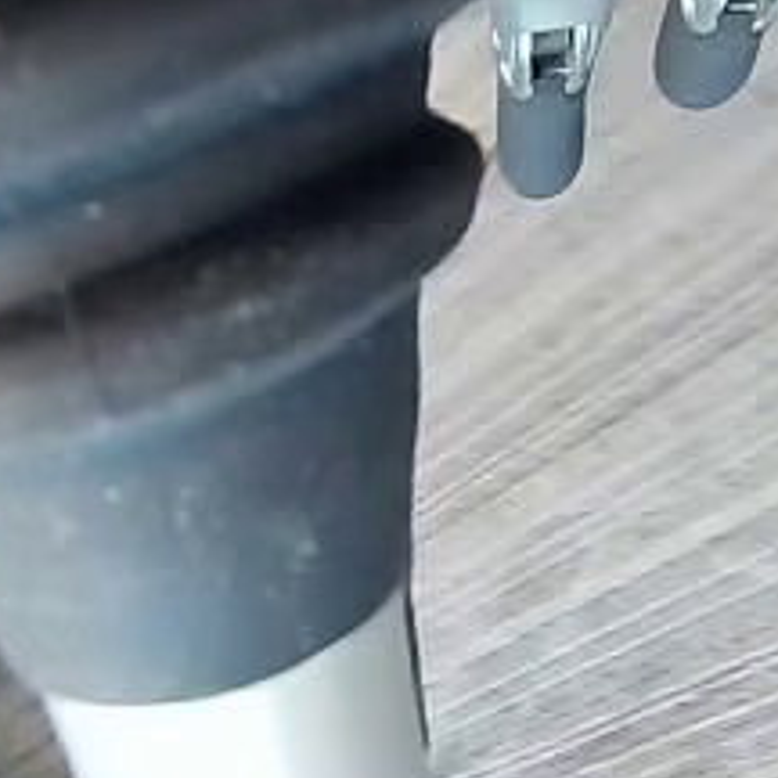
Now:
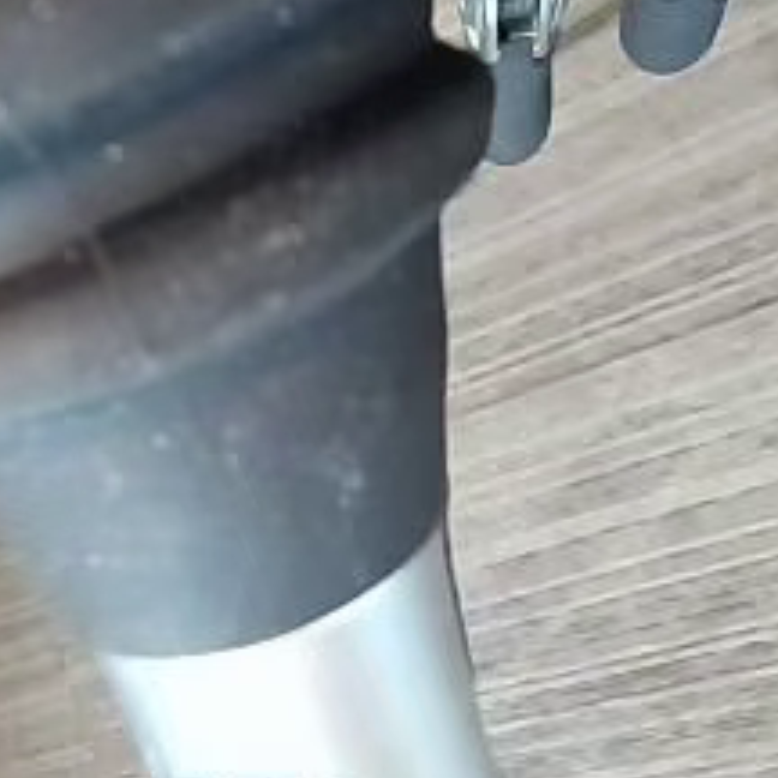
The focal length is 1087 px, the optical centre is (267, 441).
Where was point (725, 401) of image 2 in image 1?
[601, 509]
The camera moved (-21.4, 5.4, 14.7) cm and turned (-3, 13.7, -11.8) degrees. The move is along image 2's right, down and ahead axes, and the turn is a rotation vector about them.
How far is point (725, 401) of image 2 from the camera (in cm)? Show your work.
In image 1: (601, 509)
Lens distortion: small
With the camera's turn undone = (601, 509) rotated by (3, -13.7, 11.8) degrees = (318, 488)
Shift in x = 318 − 725 = -407 px
Pixels from centre = 318 − 267 = 51 px
Depth = (focal length × move right − pixels from centre × move ahead) ÷ shift = (1087 × (-21.4) − 51 × 14.7) ÷ (-407) = (-23261.8 − 749.7) ÷ (-407) = -24011.5 ÷ (-407) = 59.0 cm
